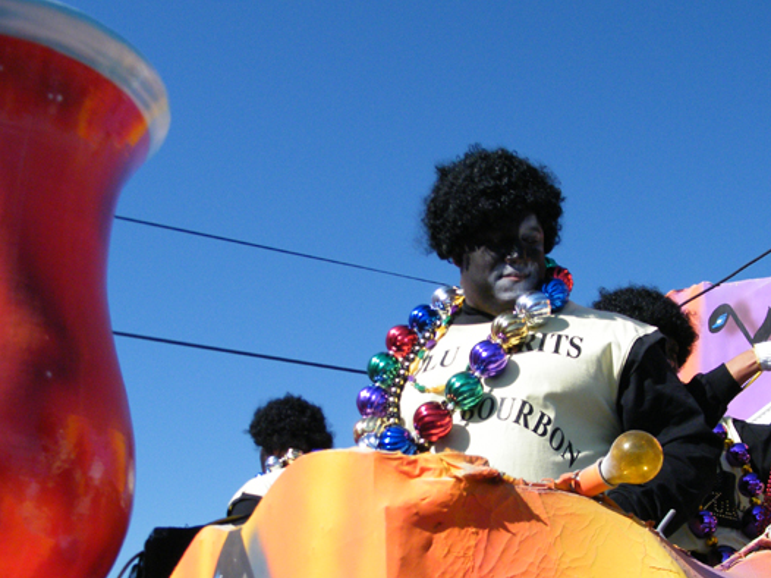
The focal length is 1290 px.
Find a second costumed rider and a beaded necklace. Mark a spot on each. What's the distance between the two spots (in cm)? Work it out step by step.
Second costumed rider: at (526, 352), depth ≈ 240.1 cm
Beaded necklace: at (458, 386), depth ≈ 237.0 cm
Offset across the image ≈ 14.2 cm
Depth offset = 240.1 - 237.0 = 3.1 cm
Distance = √(offset across the image² + depth offset²) = √(14.2² + 3.1²) = 14.5 cm
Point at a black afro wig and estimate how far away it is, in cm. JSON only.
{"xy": [488, 200], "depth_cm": 273.8}
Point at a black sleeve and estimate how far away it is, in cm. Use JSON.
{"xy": [673, 433], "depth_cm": 231.6}
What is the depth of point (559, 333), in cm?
241.3
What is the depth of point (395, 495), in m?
1.53
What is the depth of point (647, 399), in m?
2.31
